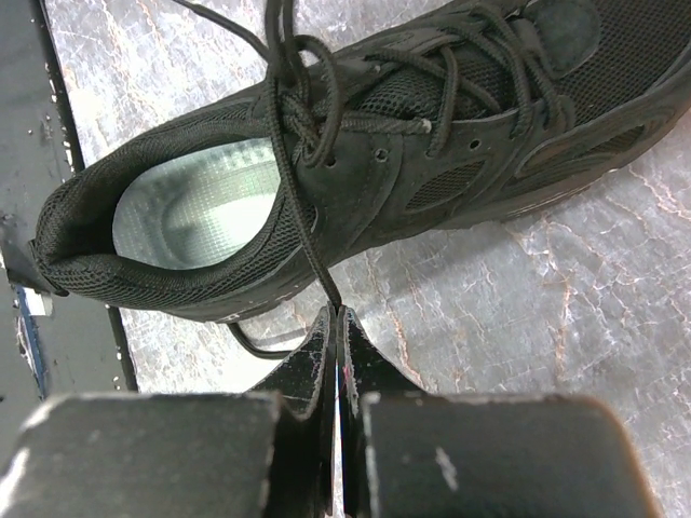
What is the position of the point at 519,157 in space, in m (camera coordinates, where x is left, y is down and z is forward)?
(-0.062, -0.036, 0.147)

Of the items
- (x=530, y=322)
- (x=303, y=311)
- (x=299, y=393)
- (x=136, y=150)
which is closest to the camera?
(x=299, y=393)

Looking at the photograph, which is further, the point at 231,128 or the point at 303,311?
the point at 303,311

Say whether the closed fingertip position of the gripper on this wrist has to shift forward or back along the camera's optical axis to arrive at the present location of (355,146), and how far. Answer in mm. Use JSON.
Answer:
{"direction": "back", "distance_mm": 24}

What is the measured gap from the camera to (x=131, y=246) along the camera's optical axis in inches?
7.47

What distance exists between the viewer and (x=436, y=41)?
137 mm

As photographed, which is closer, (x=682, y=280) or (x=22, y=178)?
(x=682, y=280)

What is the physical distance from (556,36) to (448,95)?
53 mm

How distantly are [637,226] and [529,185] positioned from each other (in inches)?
3.08

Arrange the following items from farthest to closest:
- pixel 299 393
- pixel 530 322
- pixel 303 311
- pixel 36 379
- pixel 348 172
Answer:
pixel 36 379, pixel 303 311, pixel 530 322, pixel 348 172, pixel 299 393

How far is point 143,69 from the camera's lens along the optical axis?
25.9cm

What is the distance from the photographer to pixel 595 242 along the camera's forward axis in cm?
20.8

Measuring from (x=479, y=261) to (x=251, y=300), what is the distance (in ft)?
0.395

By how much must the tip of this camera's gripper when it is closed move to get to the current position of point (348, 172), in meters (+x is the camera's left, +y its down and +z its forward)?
(-0.003, -0.047, -0.021)

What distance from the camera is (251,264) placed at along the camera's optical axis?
0.150 metres

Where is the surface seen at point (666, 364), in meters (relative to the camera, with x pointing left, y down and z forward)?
(-0.156, 0.050, 0.202)

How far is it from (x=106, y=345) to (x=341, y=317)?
0.662 feet

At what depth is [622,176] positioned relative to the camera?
8.10 inches

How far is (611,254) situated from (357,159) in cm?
15.4

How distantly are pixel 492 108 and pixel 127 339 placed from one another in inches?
9.60

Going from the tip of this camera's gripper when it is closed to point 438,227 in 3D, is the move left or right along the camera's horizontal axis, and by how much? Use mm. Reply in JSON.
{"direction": "right", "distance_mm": 47}

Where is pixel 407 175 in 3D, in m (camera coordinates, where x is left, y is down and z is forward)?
(-0.020, -0.027, 0.133)

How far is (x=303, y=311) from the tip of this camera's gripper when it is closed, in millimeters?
92

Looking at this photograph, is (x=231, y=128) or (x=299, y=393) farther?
(x=231, y=128)

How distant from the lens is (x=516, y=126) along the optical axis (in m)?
0.134

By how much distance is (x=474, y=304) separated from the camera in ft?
0.722

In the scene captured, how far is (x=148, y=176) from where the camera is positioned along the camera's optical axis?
189 mm
